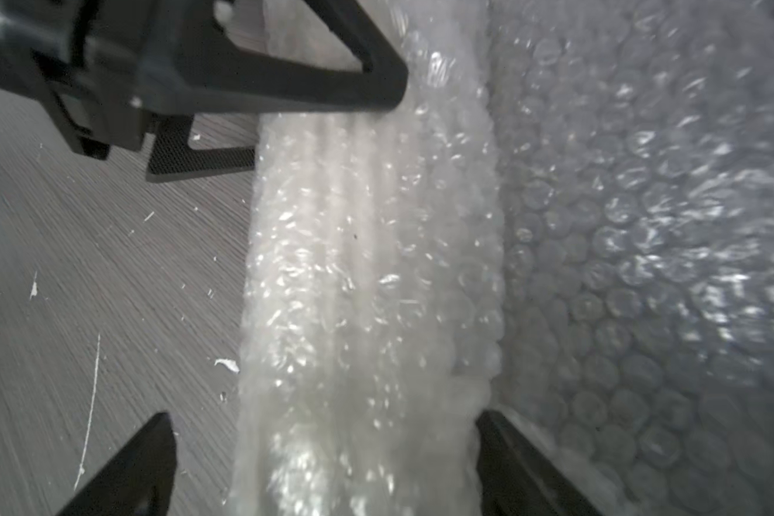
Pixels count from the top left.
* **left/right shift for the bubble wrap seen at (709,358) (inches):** 4.1 to the right
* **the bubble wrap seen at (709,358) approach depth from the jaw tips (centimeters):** 1.9
